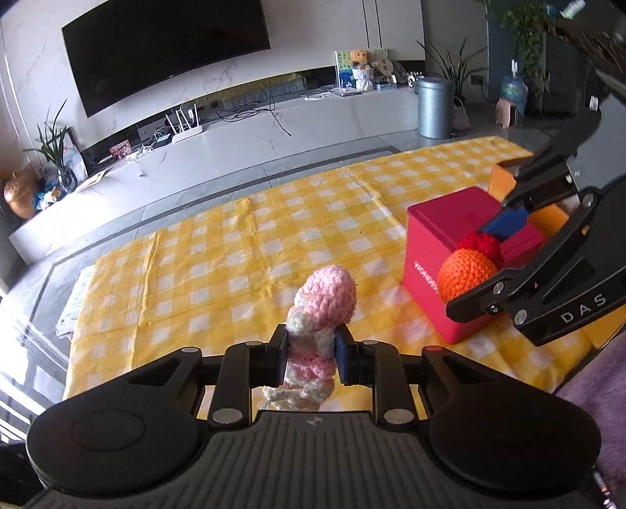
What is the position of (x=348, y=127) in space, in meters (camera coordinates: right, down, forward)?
(0.217, -0.849, 1.714)

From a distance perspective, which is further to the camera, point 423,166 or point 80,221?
point 80,221

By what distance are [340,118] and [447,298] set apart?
1.752m

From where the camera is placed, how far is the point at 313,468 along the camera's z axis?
4.7 centimetres

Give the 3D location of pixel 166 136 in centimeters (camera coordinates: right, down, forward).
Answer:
(-90.8, -77.5, 152.1)

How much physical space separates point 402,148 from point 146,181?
5.107 ft

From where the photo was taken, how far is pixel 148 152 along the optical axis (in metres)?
1.431

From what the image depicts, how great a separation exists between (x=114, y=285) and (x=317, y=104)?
1527 mm

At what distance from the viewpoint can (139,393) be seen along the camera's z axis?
6.2 centimetres

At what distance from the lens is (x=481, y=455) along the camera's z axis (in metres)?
0.043

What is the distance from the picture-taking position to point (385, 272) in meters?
0.396

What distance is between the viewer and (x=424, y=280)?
12.47 inches

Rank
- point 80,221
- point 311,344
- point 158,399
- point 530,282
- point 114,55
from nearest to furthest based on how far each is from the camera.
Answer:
point 158,399 → point 530,282 → point 311,344 → point 114,55 → point 80,221

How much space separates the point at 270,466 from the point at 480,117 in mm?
2699

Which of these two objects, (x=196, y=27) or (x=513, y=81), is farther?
(x=513, y=81)

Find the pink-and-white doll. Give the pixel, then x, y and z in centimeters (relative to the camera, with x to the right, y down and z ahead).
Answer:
(325, 304), at (0.5, 2.0, 13.8)

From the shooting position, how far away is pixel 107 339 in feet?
1.221

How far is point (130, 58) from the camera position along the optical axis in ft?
3.653
